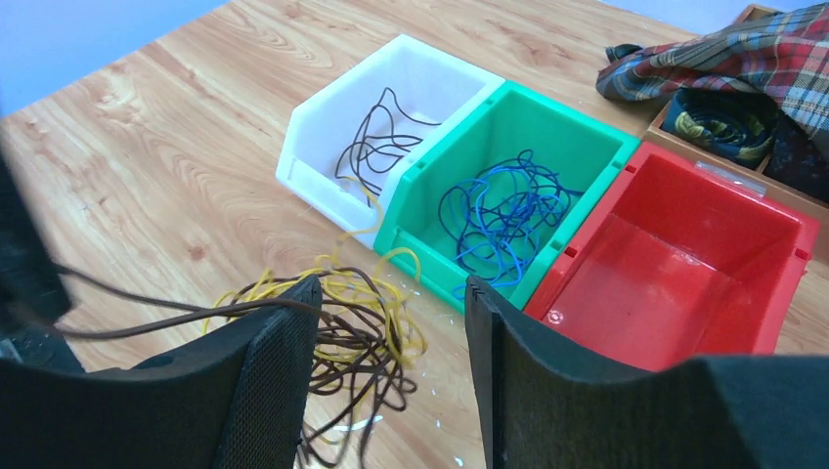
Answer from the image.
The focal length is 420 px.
Query: If you covered the half of the photo that does show the part of the plaid cloth near (763, 56), which half would stay visible, left or right?
Result: left
Query: If this photo were rotated 90 degrees counterclockwise, would the red bin near (669, 285) end up nearer the bottom or top?
Result: top
Query: If the image is split into two equal columns numbered 0 and 1 from the left, which holds the plaid cloth near (763, 56), column 0 or column 1?
Result: column 1
